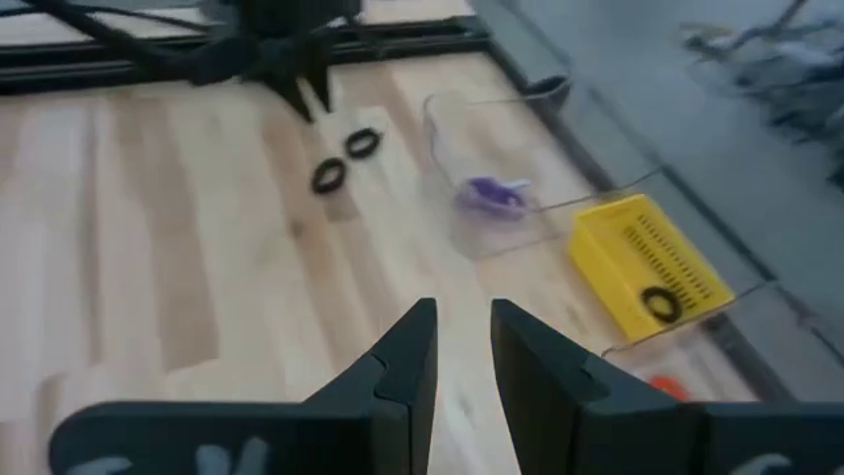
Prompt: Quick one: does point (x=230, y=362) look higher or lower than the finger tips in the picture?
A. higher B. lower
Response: B. lower

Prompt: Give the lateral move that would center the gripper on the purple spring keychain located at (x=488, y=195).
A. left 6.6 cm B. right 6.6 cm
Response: B. right 6.6 cm

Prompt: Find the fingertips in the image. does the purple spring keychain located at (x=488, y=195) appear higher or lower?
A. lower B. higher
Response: B. higher

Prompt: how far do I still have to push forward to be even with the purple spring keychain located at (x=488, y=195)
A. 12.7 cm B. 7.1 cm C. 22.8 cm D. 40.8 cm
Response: D. 40.8 cm

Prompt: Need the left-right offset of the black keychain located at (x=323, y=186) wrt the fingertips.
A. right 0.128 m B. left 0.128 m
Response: B. left 0.128 m

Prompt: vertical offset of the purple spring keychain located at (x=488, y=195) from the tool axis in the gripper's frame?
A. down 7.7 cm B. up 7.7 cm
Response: A. down 7.7 cm

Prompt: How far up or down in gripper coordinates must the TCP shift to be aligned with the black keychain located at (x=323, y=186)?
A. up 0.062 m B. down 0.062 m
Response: B. down 0.062 m

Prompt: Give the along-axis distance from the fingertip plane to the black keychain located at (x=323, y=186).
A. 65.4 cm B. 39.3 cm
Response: B. 39.3 cm

